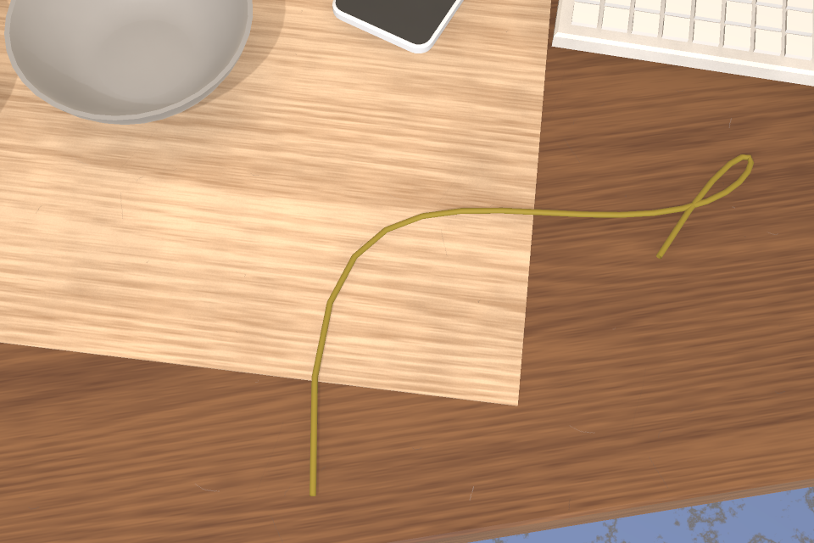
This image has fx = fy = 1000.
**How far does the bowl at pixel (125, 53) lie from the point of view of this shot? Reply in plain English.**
Roughly 0.632 meters.

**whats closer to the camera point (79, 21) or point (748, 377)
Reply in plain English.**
Point (748, 377) sits closer.

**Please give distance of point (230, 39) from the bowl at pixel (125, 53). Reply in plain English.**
Looks like 0.070 meters.

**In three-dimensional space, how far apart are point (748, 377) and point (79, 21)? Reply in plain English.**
Just about 0.456 meters.

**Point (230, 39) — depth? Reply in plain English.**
Somewhere near 0.618 meters.

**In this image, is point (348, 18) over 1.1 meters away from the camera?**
No.

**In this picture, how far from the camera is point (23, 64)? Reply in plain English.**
Close to 0.586 meters.

